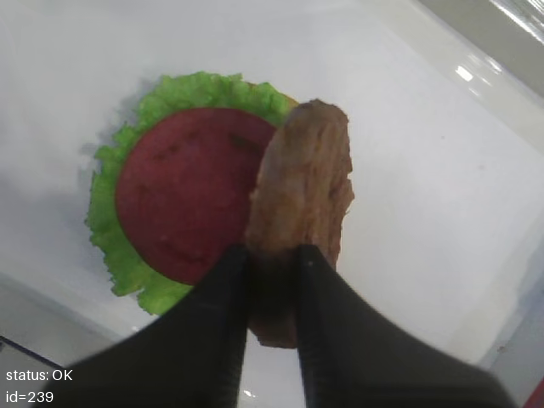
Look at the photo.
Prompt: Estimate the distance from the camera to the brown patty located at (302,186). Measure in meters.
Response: I'd estimate 0.116 metres.

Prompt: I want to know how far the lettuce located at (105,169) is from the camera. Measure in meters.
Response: Around 0.189 metres.

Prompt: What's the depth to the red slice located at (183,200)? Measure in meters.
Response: Roughly 0.190 metres.

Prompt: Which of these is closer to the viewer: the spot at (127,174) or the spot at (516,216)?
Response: I'd say the spot at (127,174).

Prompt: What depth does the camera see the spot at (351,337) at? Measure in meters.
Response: The depth is 0.070 metres.

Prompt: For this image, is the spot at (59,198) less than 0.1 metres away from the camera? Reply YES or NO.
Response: NO.

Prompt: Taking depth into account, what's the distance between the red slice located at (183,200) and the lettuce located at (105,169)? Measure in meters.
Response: roughly 0.037 metres

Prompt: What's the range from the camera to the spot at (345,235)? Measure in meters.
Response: Approximately 0.227 metres.

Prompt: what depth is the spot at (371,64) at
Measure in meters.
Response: I'd say 0.219 metres.

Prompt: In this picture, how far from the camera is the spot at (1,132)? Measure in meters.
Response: About 0.199 metres.

